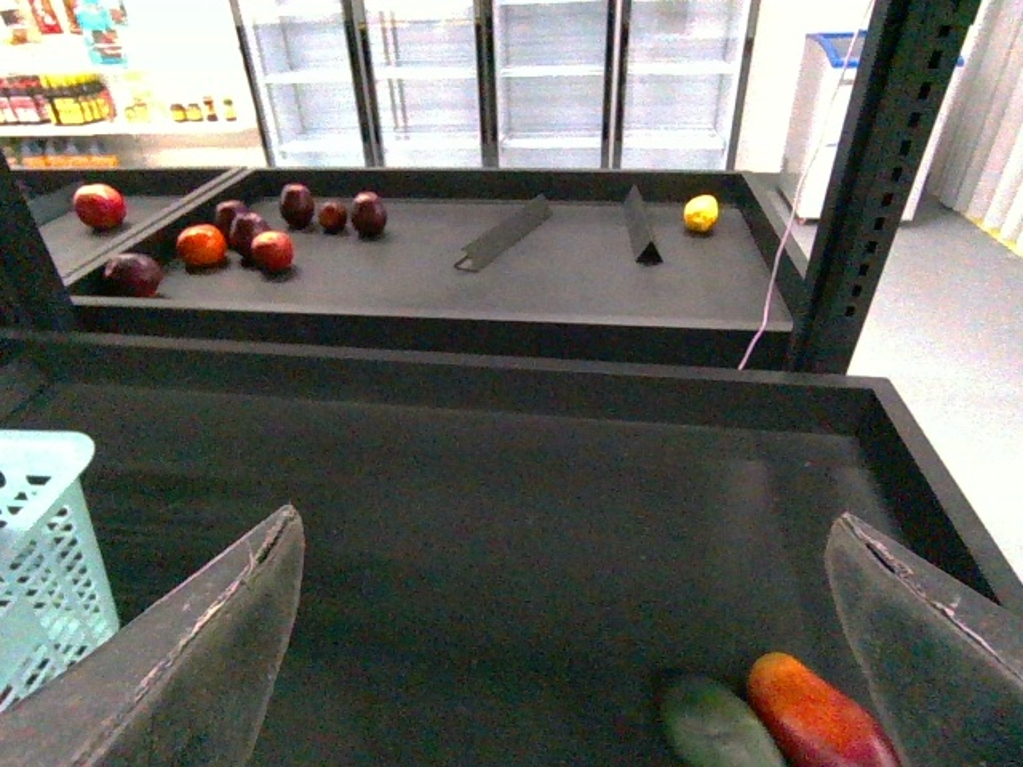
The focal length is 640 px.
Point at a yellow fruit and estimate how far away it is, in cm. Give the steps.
Position in the image: (702, 213)
Opposite edges: (701, 195), (701, 235)
Size in the image = 235 - 195 = 40 px
Physical size: about 8.1 cm
Distance from the camera = focal length * physical size / size in the image = 640 * 8.1 / 40 = 129.6 cm
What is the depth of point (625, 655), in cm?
52.1
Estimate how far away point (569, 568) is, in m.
0.604
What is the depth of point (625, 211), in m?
1.429
